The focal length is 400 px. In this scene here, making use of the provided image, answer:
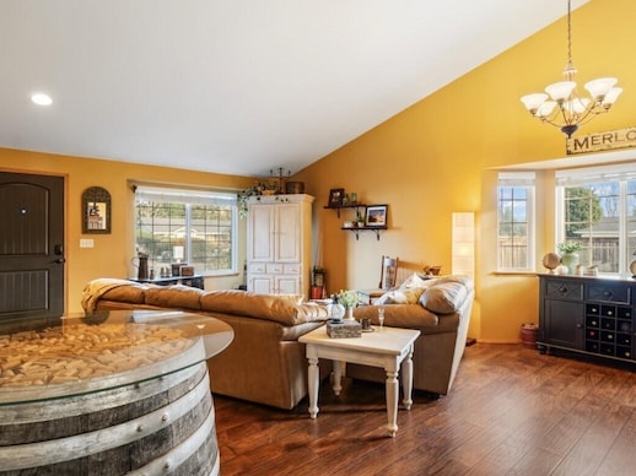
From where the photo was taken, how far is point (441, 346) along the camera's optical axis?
9.91 ft

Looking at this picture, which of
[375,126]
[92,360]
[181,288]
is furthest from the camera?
[375,126]

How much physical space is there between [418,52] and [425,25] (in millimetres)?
409

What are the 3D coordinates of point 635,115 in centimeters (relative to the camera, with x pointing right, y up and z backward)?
(304, 117, -385)

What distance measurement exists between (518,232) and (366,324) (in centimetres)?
301

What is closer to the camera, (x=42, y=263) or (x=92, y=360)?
(x=92, y=360)

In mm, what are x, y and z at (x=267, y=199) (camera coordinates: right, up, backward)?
(-797, 605, -6298)

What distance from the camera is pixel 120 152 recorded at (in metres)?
5.08

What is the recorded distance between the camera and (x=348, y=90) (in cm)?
480

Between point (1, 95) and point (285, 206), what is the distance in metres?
3.59

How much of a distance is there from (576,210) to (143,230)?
219 inches

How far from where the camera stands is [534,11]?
415cm

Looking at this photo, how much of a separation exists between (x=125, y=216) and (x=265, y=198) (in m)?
2.00

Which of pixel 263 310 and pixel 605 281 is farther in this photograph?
pixel 605 281

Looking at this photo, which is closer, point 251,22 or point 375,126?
point 251,22

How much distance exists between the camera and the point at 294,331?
109 inches

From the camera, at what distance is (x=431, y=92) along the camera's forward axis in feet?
17.4

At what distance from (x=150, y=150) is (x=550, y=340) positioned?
5.19 metres

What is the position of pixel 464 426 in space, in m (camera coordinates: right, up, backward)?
(0.96, -1.23, -2.66)

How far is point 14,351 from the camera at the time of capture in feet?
4.43

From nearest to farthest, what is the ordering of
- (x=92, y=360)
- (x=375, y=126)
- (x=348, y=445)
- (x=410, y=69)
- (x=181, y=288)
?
(x=92, y=360) < (x=348, y=445) < (x=181, y=288) < (x=410, y=69) < (x=375, y=126)

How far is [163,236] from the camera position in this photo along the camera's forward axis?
233 inches

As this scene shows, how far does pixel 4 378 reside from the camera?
42.1 inches
